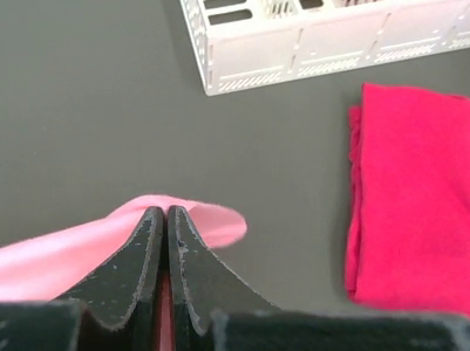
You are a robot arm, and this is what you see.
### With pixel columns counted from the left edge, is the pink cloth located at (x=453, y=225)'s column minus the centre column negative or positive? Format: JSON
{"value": "positive"}

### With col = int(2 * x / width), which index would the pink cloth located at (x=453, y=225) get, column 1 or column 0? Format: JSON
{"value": "column 1"}

